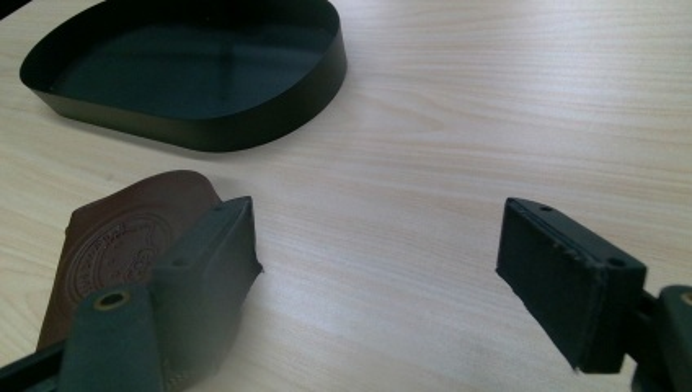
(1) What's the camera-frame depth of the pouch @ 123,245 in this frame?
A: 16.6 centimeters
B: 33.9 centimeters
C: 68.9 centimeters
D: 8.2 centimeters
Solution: A
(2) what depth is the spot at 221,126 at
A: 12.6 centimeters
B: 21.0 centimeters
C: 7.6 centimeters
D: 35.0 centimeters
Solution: B
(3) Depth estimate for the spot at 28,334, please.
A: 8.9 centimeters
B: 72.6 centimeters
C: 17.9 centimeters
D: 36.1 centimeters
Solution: C
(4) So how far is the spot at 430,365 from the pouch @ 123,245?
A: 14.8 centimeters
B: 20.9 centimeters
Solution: A
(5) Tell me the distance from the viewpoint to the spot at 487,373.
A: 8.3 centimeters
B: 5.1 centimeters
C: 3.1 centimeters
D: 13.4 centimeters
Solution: D
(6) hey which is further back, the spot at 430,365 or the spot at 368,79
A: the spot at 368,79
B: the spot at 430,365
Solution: A
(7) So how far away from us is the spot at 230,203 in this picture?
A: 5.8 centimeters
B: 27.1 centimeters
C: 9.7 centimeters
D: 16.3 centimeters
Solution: C
